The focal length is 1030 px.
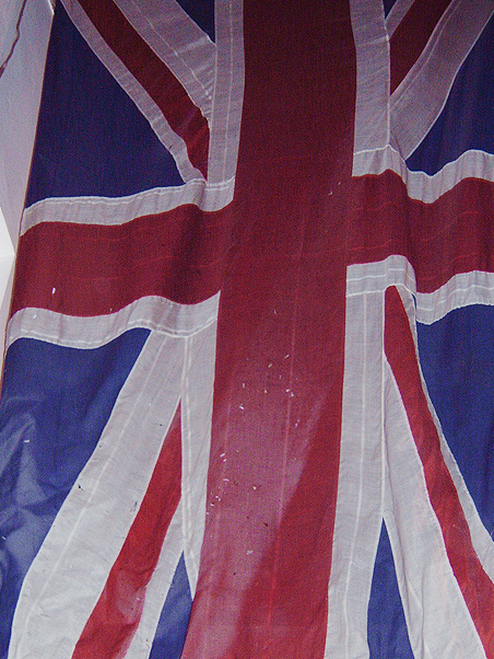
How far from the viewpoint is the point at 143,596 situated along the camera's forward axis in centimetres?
177

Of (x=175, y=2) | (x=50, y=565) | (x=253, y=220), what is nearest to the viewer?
(x=50, y=565)

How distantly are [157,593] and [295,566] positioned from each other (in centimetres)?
25

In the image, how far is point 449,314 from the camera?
2.03m

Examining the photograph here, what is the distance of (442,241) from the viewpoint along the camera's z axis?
7.05ft

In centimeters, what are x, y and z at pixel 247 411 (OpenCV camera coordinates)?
(0, 15, 187)

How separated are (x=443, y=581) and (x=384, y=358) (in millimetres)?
428

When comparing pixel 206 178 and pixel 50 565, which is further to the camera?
pixel 206 178

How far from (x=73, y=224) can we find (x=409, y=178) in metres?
0.72

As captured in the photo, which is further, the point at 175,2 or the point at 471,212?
the point at 175,2

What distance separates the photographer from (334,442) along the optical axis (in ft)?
6.02

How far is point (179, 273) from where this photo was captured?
6.95 feet

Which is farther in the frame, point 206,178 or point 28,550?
point 206,178

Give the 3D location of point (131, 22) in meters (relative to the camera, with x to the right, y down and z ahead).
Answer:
(-0.28, -0.75, 2.56)

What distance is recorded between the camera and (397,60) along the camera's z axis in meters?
2.41

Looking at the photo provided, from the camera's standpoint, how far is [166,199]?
7.28 ft

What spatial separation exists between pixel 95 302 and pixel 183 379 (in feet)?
0.88

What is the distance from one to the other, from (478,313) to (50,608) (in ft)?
3.19

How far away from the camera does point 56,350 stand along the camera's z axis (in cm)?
201

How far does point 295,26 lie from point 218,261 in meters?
0.72

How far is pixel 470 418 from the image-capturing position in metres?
1.91

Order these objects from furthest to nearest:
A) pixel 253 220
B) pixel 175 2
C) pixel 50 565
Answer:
pixel 175 2
pixel 253 220
pixel 50 565

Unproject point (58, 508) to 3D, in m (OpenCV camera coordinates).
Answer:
(-0.34, 0.32, 1.82)
